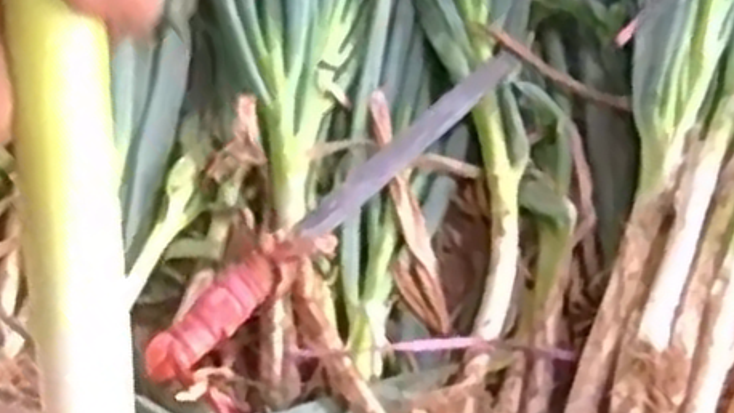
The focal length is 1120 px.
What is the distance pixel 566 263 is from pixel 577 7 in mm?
287

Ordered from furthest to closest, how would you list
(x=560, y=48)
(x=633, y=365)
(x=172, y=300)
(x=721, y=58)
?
(x=560, y=48), (x=721, y=58), (x=172, y=300), (x=633, y=365)

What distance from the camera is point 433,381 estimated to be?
0.81 meters

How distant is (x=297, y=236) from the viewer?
33.52 inches

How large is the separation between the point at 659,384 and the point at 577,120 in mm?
302

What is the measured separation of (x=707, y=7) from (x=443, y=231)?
310mm

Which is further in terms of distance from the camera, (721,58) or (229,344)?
(721,58)

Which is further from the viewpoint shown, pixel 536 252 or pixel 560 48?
pixel 560 48

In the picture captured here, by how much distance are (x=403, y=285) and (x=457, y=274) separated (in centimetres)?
7.3

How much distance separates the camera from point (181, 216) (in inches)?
34.80

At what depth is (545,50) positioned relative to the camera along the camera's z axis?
3.521ft

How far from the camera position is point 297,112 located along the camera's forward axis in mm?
944

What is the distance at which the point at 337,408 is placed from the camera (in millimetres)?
775

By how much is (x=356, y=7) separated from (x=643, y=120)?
301 mm

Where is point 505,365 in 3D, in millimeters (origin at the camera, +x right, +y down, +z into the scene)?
(104, 120, 843)

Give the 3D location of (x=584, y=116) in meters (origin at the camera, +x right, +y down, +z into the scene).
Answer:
(0.192, -0.080, 0.996)

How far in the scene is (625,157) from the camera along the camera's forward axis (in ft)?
3.13

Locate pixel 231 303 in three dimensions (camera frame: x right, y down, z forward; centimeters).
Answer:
(-9.9, 7.1, 80.9)

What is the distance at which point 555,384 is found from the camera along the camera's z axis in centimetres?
83.6

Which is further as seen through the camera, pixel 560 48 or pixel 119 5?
pixel 560 48

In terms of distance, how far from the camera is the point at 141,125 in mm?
912

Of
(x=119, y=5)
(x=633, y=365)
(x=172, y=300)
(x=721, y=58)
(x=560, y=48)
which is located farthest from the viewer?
(x=560, y=48)

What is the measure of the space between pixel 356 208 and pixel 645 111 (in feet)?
0.85
